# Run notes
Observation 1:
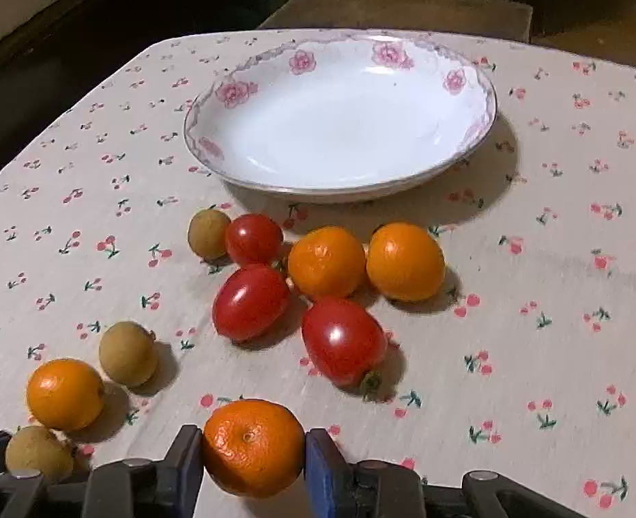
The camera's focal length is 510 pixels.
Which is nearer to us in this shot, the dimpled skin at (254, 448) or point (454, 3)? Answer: The dimpled skin at (254, 448)
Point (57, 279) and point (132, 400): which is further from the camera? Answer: Point (57, 279)
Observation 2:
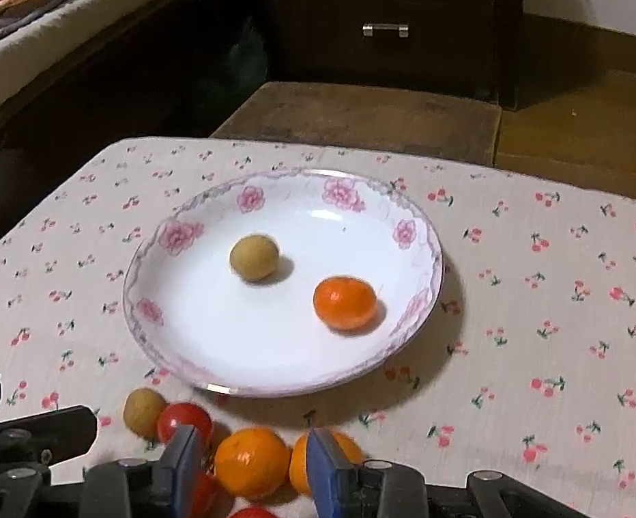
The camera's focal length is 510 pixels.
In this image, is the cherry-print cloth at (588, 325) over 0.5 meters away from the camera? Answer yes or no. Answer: No
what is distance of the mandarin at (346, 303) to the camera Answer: 0.274 meters
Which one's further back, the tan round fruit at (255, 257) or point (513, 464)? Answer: The tan round fruit at (255, 257)
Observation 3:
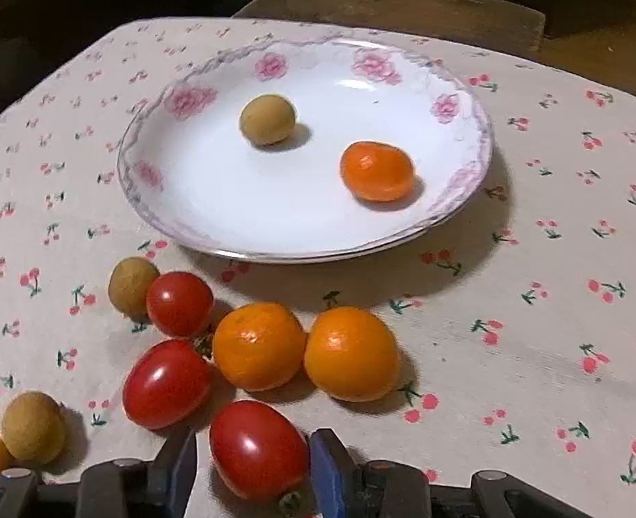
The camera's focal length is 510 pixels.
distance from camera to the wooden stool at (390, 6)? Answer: 0.443 meters
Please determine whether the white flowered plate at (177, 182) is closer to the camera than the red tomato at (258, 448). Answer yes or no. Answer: No
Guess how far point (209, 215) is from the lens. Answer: 0.248 meters
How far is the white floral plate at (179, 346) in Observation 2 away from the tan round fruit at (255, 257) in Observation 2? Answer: 0.073 meters
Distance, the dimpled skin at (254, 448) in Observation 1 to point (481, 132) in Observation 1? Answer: 0.199 meters
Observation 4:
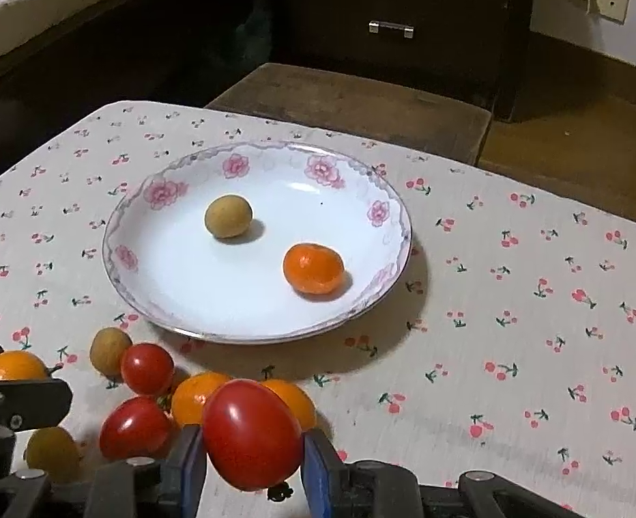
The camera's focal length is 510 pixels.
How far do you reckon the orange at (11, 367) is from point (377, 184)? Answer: 0.251 meters
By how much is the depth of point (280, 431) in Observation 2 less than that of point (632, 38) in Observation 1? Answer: 0.729 meters
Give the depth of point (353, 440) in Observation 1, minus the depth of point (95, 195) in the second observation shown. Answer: -0.245 meters
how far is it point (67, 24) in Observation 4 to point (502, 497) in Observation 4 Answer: 0.652 meters
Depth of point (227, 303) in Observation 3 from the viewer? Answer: 0.223 meters
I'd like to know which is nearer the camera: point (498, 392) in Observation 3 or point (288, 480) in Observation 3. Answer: Point (288, 480) in Observation 3
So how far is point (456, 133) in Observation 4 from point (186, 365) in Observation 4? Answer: 0.358 meters
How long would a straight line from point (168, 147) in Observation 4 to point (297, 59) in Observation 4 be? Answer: 0.770 meters
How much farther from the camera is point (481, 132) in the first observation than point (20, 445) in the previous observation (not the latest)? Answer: 0.091 meters
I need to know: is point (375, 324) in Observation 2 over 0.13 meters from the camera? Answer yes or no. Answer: Yes
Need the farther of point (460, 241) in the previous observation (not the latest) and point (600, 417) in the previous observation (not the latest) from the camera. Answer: Point (460, 241) in the previous observation (not the latest)
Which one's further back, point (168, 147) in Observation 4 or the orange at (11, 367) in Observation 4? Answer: Point (168, 147) in Observation 4
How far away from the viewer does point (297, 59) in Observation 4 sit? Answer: 1.115 meters
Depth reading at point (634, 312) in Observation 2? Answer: 0.279 meters
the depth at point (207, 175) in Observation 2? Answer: 0.437 meters
